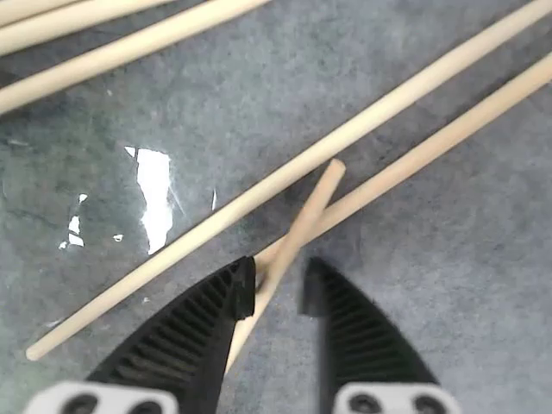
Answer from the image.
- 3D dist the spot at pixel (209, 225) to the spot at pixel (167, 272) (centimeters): 2.4
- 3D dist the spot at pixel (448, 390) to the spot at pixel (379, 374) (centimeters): 8.2
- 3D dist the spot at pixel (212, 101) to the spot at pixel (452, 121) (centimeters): 6.8
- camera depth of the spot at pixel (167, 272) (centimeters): 13.2
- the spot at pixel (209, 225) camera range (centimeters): 12.4
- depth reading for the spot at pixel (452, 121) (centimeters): 11.0
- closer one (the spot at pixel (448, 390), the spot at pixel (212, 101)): spot at pixel (212, 101)
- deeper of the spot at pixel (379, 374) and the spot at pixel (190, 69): spot at pixel (190, 69)
